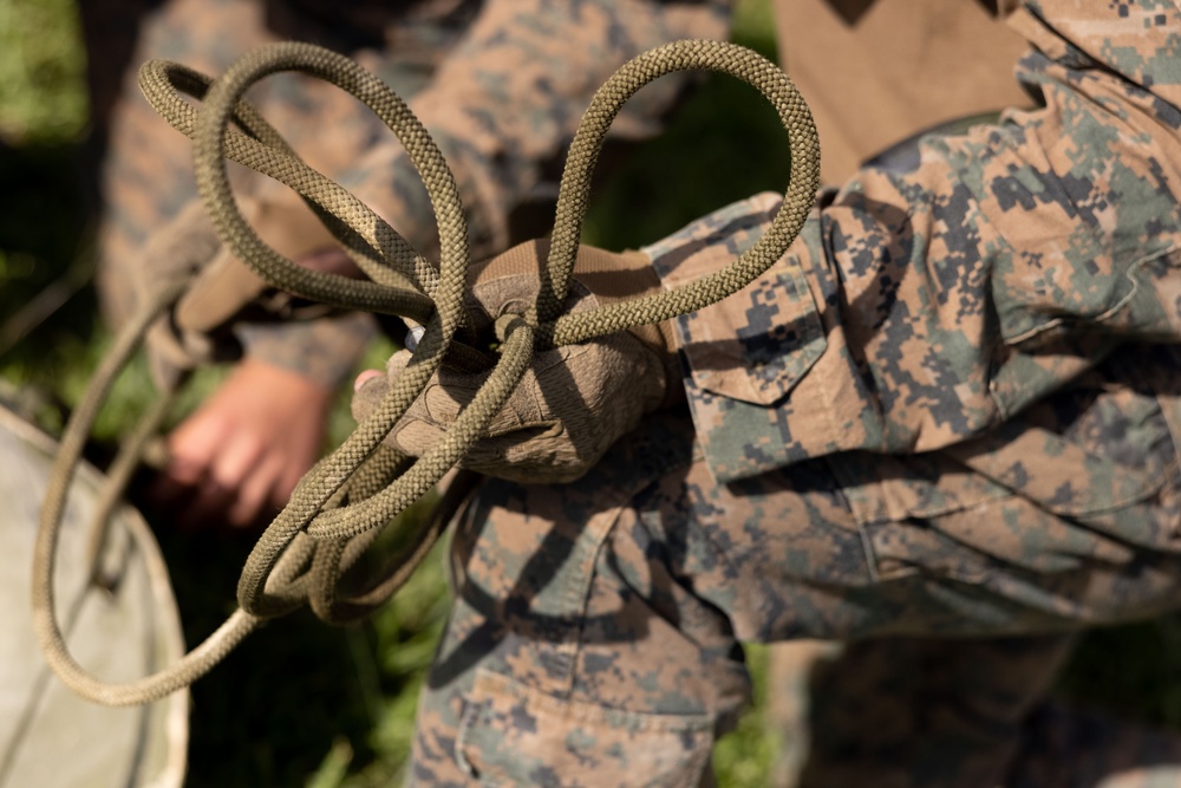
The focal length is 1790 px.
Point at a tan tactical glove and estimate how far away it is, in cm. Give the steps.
Pixel: (554, 378)
Edge pixels: (396, 444), (667, 324)
Size in the image = √((667 − 396)² + (444 − 324)²) = 296 px
True size ≈ 11.5 cm
Depth = focal length × true size / size in the image = 1790 × 11.5 / 296 = 69.5 cm
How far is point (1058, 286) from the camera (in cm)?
70.8
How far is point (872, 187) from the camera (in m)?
0.744
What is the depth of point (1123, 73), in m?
0.718
